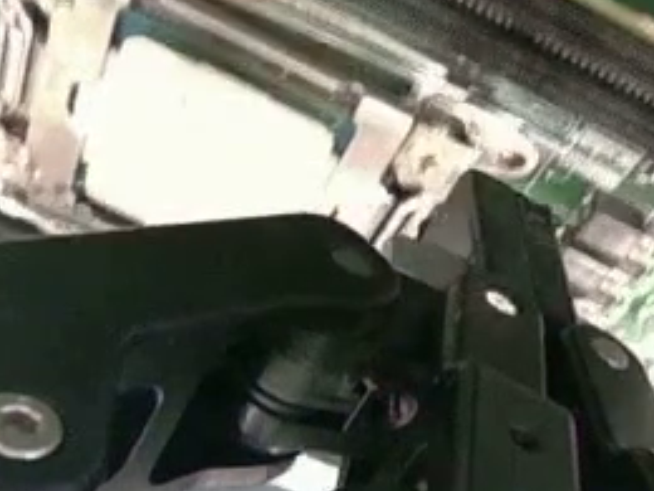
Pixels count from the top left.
The camera is separated from the spot at (116,212) by 20 centimeters.
From the camera, the spot at (66,132) is more distant than the spot at (192,459) by 8 centimeters.
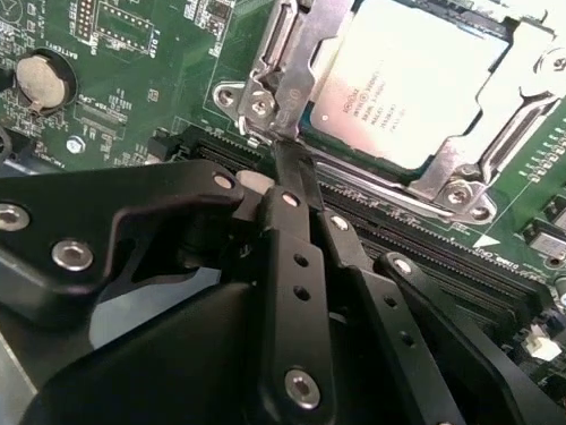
The camera is separated from the spot at (372,224) by 17 centimeters.
From the camera, the spot at (93,71) is more distant than the spot at (379,9) by 4 centimeters.
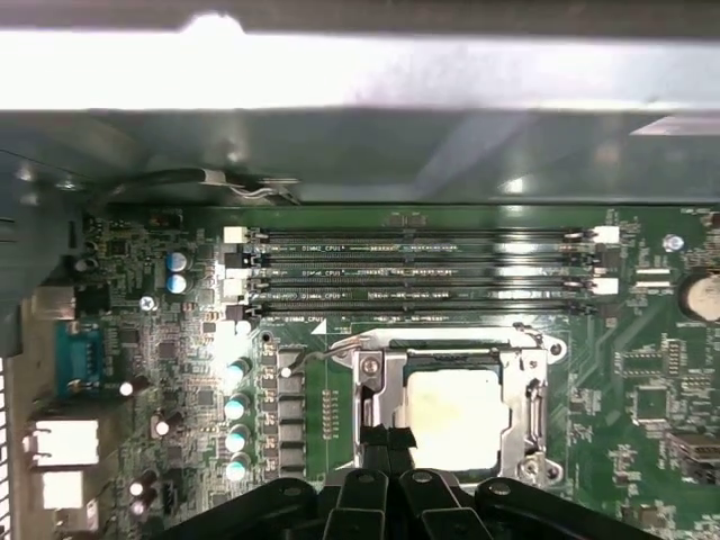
The camera is separated from the spot at (167,178) by 13 centimeters.
From the camera, the spot at (569,324) is more distant than the spot at (51,203) by 6 centimeters.
